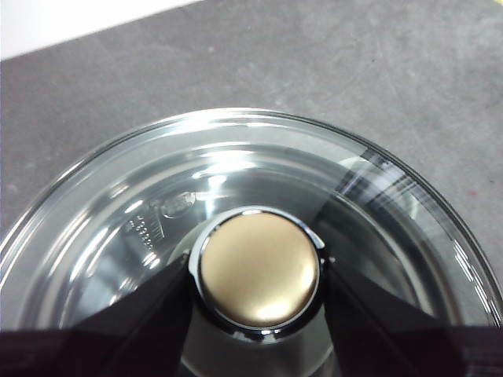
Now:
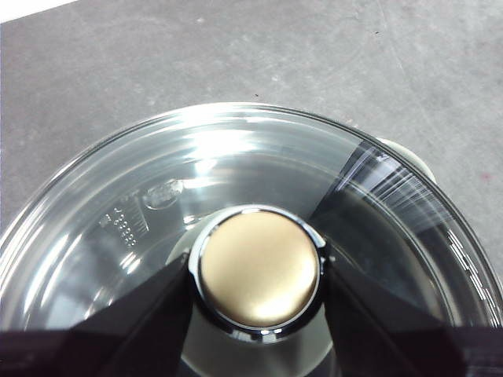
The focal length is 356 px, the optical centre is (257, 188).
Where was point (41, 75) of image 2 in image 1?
[66, 98]
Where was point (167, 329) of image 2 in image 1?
on the gripper
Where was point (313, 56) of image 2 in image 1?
[313, 82]
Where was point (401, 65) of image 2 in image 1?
[395, 91]
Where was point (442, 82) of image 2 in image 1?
[433, 106]
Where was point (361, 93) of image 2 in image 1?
[358, 116]
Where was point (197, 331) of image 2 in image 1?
moved
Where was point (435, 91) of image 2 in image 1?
[426, 115]
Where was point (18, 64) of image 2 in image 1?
[45, 87]
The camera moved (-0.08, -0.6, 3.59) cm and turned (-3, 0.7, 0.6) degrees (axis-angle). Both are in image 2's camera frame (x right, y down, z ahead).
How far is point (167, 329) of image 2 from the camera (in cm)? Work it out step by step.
Same point in image 1: it moves with the camera, so can't triangulate
Depth by eye ~ 10.4 cm
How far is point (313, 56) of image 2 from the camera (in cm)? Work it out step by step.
Same point in image 1: (313, 82)
Lens distortion: small
With the camera's turn undone = (313, 82) rotated by (3, -0.7, -0.6) degrees = (308, 61)
Disparity in x = 308 - 313 = -5 px, too small to triangulate
Depth by eye ~ 49.0 cm
